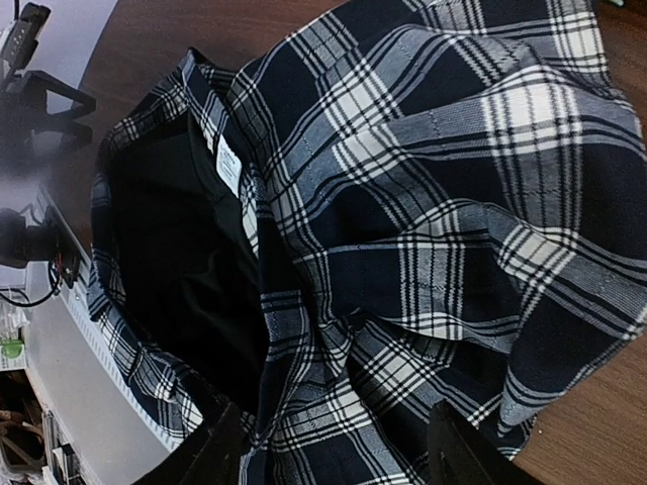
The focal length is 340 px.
**Question:** If the gripper is at the image centre, which way, right or left, must it move in the image to get away from the plaid cloth at (443, 191)?
**Answer:** left

**Question:** Suppose the right side of the image were blacked out. Would the part of the plaid cloth at (443, 191) be hidden?
**Answer:** yes

